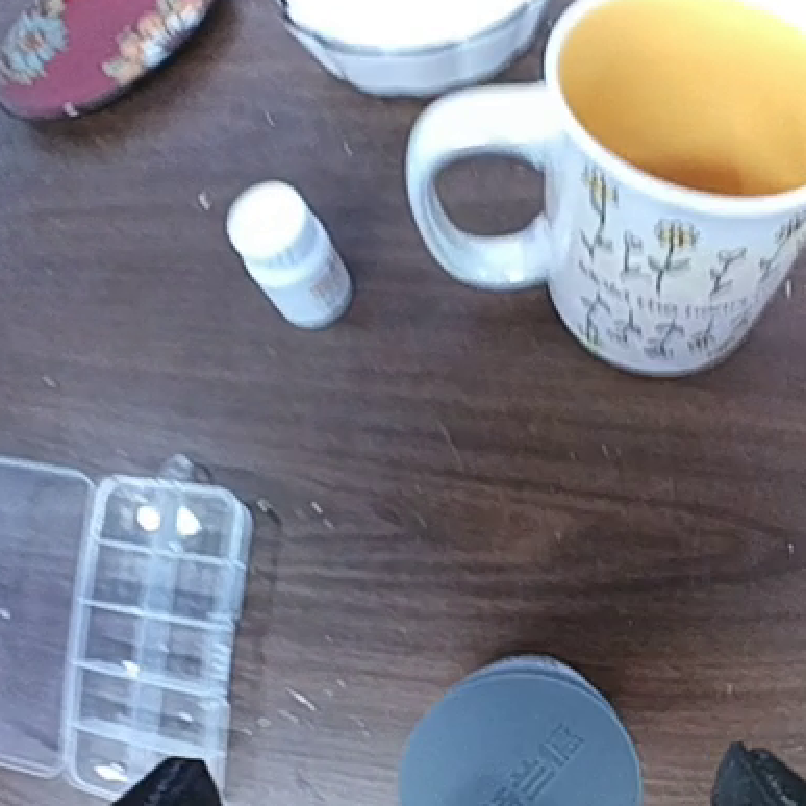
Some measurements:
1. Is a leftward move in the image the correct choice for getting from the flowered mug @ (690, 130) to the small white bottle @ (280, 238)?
yes
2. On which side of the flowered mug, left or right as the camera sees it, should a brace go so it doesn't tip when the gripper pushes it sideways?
right
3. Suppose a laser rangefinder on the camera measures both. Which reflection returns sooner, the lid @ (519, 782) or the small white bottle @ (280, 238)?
the lid
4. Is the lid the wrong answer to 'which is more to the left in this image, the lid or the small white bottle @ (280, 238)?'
yes
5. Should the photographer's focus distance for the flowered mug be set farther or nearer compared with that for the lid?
farther
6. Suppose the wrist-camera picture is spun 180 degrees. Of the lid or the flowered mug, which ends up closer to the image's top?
the lid
